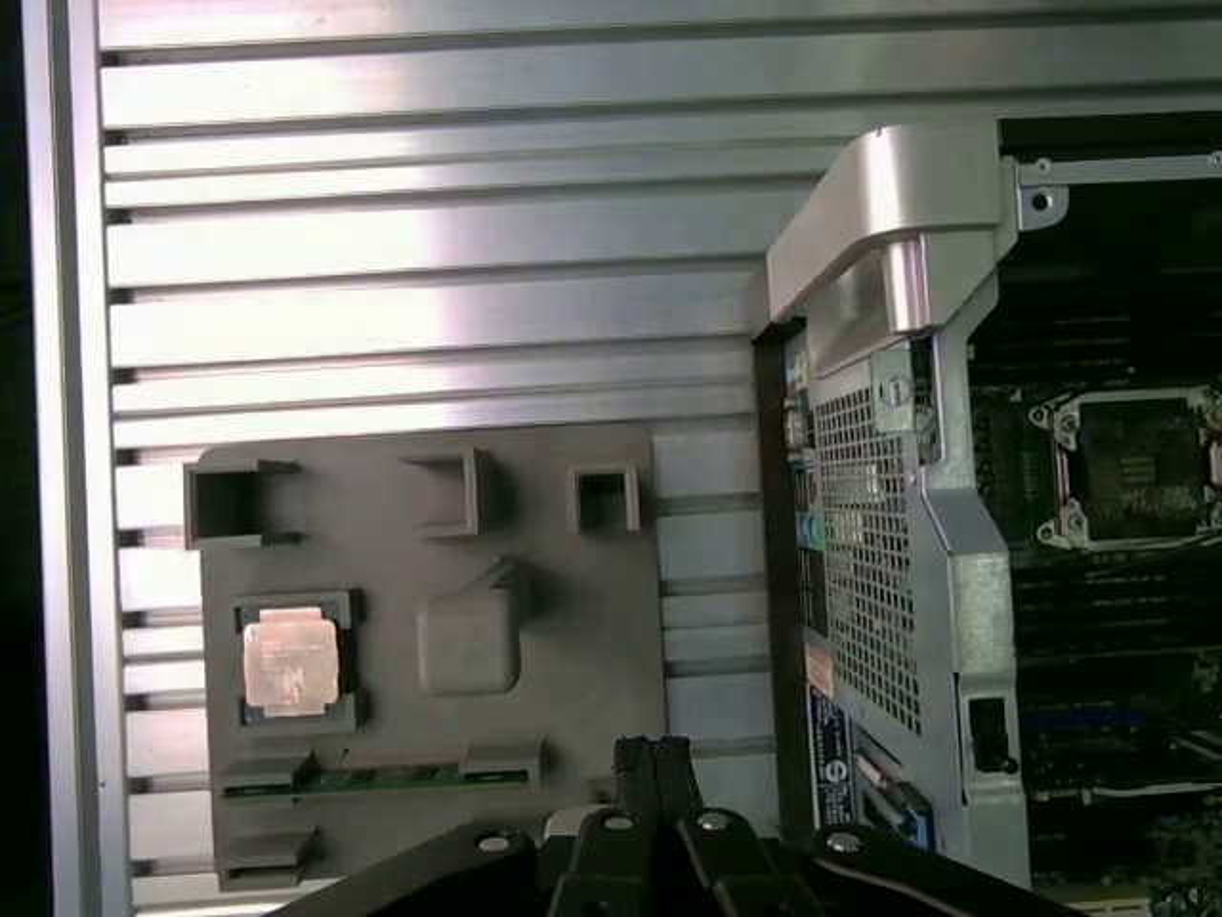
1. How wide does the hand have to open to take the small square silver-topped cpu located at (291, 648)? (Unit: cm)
around 4.4 cm
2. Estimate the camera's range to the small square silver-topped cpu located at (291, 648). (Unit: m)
around 0.345 m
